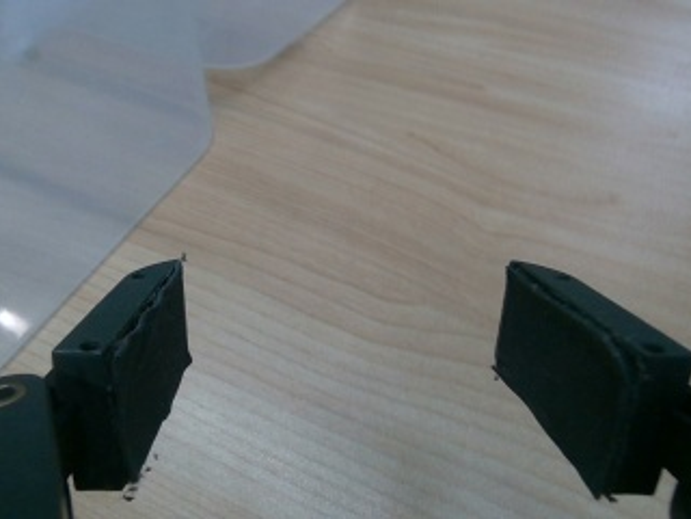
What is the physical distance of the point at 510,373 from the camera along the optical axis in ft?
0.32

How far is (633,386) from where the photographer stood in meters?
0.07

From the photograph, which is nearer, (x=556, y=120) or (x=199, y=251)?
(x=199, y=251)

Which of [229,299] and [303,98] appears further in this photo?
[303,98]

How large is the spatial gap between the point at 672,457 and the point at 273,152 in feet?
0.63

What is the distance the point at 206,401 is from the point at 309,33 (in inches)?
9.46

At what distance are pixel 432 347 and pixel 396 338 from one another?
0.01 meters

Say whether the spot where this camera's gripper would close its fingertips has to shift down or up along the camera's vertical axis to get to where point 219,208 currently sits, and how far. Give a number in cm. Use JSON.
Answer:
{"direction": "up", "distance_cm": 2.9}

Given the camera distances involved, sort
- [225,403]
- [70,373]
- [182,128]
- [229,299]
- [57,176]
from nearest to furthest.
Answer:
[70,373] < [225,403] < [229,299] < [57,176] < [182,128]

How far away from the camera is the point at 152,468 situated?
136 millimetres

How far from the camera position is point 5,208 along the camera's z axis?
19.1cm

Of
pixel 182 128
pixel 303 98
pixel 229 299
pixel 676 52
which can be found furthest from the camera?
pixel 676 52

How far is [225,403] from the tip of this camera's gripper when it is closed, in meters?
0.07

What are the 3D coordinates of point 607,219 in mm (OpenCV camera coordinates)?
(113, -17, 214)

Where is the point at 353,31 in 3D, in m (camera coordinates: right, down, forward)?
(0.004, -0.146, 0.301)

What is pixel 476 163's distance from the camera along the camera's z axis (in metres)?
0.23

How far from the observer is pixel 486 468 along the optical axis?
0.15m

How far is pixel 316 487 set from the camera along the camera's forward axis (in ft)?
0.45

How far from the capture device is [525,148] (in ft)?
0.79

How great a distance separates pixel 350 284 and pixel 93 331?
0.12 m

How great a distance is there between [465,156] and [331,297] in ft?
0.35

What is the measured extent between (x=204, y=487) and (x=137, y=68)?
0.23 metres

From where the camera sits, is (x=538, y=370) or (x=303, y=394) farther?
(x=303, y=394)

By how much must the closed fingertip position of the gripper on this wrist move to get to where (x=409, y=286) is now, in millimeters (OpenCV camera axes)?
(26, 4, 72)

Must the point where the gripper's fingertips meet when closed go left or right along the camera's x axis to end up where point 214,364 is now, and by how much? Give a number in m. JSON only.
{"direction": "left", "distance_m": 0.043}

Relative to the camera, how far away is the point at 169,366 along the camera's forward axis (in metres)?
0.09

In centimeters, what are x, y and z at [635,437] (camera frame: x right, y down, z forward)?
(4.1, 2.6, 7.1)
